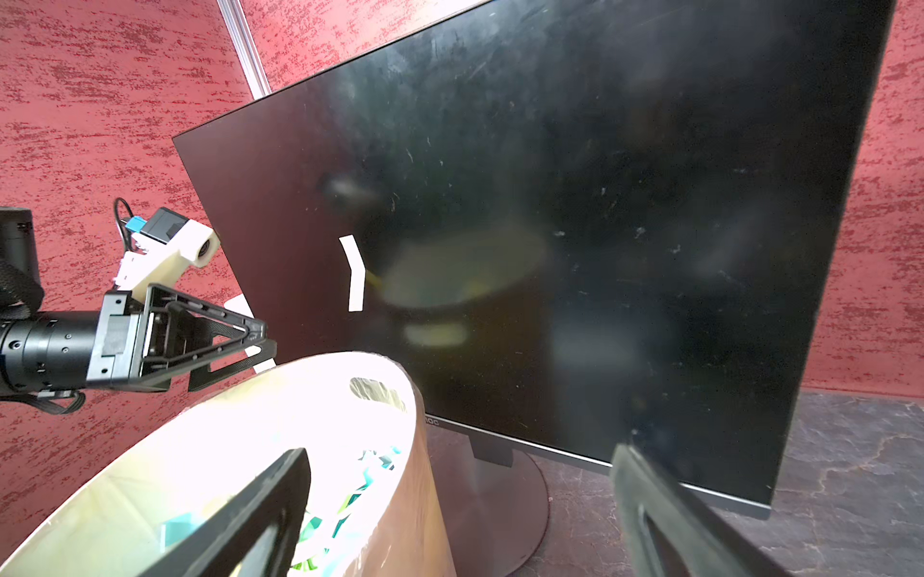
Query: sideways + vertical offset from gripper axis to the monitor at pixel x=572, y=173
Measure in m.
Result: right: 0.074, up: 0.053
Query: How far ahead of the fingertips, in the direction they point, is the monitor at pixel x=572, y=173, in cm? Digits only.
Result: 15.8
